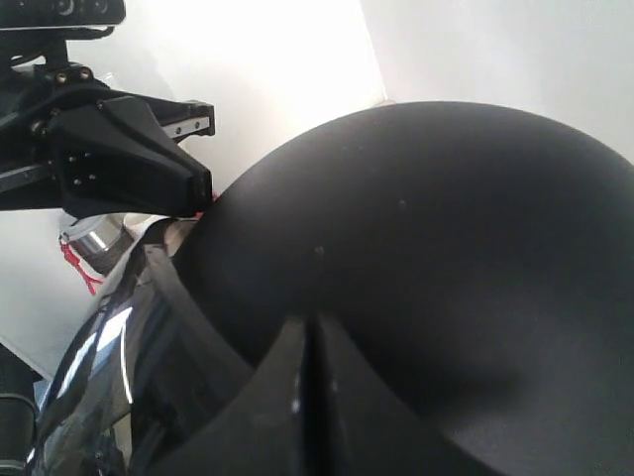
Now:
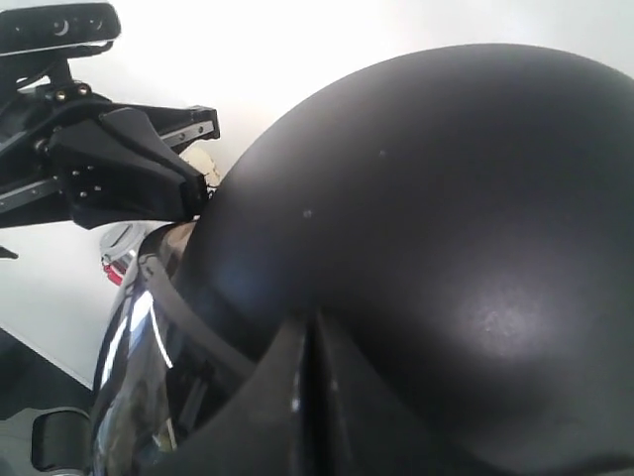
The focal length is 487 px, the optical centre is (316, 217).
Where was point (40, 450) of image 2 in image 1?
out of view
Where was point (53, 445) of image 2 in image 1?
out of view
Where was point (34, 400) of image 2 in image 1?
out of view
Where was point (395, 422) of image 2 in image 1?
on the gripper
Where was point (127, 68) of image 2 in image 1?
[119, 52]
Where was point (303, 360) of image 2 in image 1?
on the gripper
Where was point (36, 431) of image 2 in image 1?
out of view
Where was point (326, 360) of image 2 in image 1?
on the gripper
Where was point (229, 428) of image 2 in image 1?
on the gripper
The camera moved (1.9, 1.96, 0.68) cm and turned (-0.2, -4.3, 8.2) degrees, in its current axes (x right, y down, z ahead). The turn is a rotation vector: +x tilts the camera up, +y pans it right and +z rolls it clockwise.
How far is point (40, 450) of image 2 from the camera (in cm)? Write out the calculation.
Same point in image 1: out of view, so can't triangulate
Estimated depth ≈ 49.1 cm
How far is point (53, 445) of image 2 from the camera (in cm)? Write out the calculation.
Same point in image 1: out of view, so can't triangulate
Estimated depth ≈ 50.6 cm
